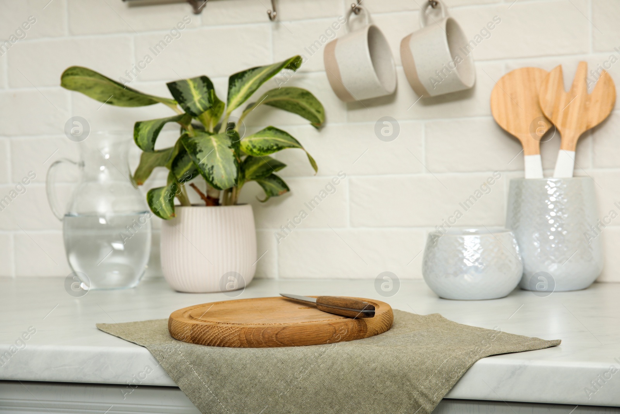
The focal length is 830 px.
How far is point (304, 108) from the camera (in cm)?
126.4
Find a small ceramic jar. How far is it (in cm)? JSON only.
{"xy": [472, 263], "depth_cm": 107.5}
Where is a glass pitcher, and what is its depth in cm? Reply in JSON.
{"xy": [104, 215], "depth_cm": 122.2}
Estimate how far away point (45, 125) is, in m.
1.396
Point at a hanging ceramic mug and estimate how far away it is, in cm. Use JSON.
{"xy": [361, 62], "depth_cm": 120.5}
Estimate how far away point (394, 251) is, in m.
1.283
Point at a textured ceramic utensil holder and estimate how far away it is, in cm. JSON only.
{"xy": [555, 232], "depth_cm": 113.1}
